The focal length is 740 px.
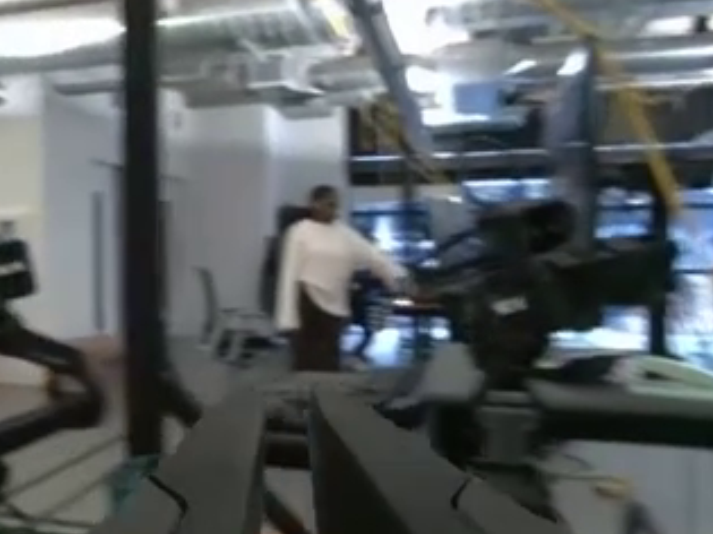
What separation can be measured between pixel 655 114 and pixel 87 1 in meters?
4.076

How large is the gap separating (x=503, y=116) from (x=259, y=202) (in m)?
1.866

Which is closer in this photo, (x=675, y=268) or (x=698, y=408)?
(x=675, y=268)

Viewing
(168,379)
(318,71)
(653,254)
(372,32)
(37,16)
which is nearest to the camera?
(653,254)

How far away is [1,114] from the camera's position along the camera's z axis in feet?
16.318

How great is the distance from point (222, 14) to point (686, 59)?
3.109 meters

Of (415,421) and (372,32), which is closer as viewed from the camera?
(415,421)

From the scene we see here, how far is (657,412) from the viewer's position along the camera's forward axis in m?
1.077

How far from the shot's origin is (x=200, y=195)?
5548 millimetres

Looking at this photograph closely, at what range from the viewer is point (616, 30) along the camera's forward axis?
201.91 inches

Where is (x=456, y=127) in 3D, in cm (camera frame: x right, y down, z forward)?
(68.3, -99.7, 551.8)

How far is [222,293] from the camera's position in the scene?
5.553m

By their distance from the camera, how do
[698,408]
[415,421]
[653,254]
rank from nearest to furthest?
1. [653,254]
2. [698,408]
3. [415,421]

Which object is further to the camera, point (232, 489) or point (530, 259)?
point (530, 259)

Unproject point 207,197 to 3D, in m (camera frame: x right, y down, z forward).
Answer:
(-1.154, -0.530, 5.555)

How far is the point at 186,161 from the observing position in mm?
5528

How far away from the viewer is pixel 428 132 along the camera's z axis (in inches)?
215.28

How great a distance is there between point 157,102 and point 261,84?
488.4cm

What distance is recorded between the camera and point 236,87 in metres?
5.533

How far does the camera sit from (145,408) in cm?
73.5

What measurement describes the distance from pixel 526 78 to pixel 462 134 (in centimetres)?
59.1

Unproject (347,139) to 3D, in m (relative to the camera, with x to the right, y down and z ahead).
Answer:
(-0.092, -0.964, 5.667)

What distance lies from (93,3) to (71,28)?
0.705ft
